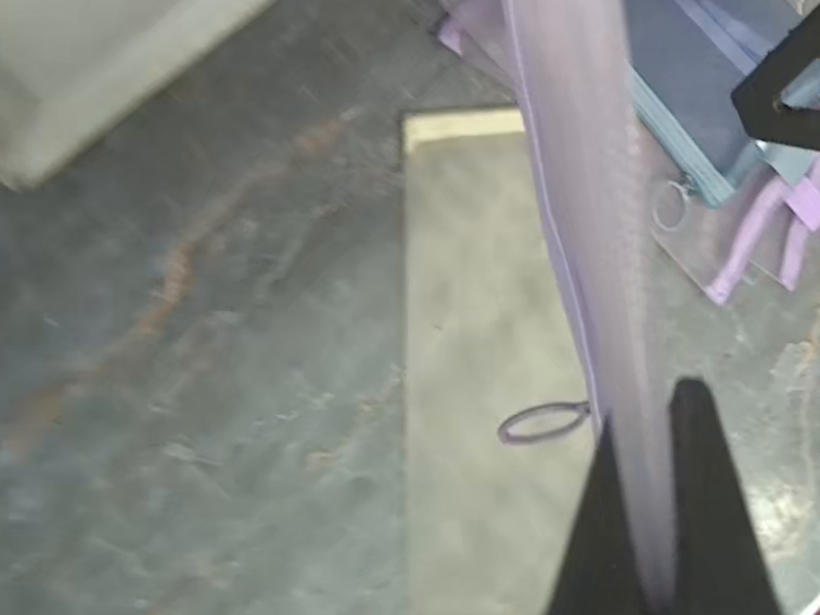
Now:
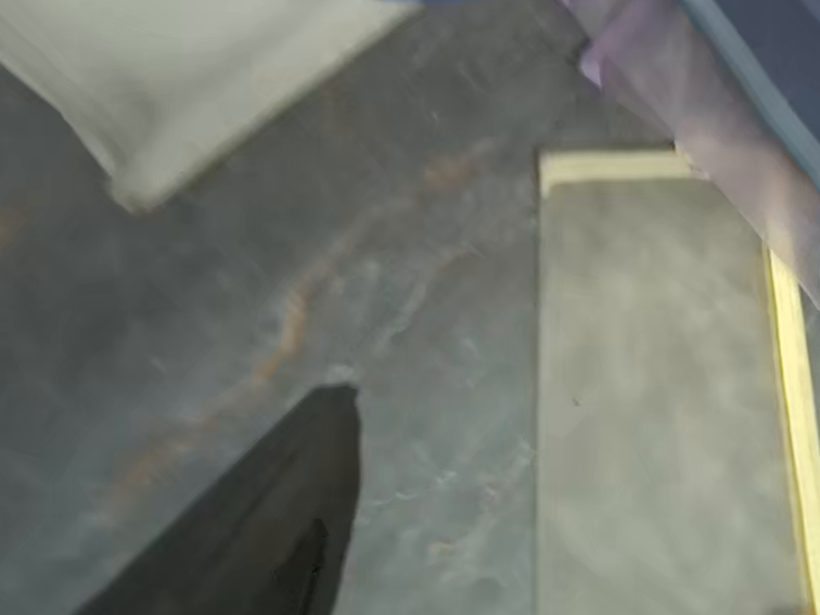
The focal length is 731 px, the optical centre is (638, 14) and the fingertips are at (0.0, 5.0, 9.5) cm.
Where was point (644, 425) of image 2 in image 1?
[499, 342]
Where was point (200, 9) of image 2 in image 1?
[64, 6]
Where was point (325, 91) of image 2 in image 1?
[199, 70]
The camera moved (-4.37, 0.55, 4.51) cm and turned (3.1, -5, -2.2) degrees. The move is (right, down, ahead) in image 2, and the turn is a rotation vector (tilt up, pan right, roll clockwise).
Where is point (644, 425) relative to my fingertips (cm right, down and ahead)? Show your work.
Match in image 1: (499, 342)
Lens distortion: small
Corrected for the turn = (499, 342) rotated by (-3.1, 5, 2.2) degrees = (548, 381)
Parallax in x = 548 − 644 = -96 px
Pixels from centre = 548 − 638 = -90 px
Depth = (focal length × move right − pixels from centre × move ahead) ÷ parallax = (731 × (-4.37) − (-90) × 4.51) ÷ (-96) = (-3194.47 − (-405.9)) ÷ (-96) = -2788.57 ÷ (-96) = 29.0 cm
Right of the camera ≈ 0.2 cm
Down from the camera ≈ 15.3 cm
Offset = (right, down, depth) − fingertips = (0.2, 15.3, 29.0) − (0.0, 5.0, 9.5) = (0.2, 10.3, 19.5) cm
Between the fingers? no
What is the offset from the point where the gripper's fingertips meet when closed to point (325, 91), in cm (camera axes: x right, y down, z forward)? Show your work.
Match in image 1: (199, 70)
Lens distortion: small
Corrected for the turn = (199, 70) rotated by (-3.1, 5, 2.2) degrees = (277, 91)
Parallax in x = 277 − 325 = -48 px
Pixels from centre = 277 − 638 = -361 px
Depth = (focal length × move right − pixels from centre × move ahead) ÷ parallax = (731 × (-4.37) − (-361) × 4.51) ÷ (-48) = (-3194.47 − (-1628.11)) ÷ (-48) = -1566.36 ÷ (-48) = 32.6 cm
Right of the camera ≈ -14.0 cm
Down from the camera ≈ 3.2 cm
Offset = (right, down, depth) − fingertips = (-14.0, 3.2, 32.6) − (0.0, 5.0, 9.5) = (-14.0, -1.8, 23.1) cm
Between the fingers? no
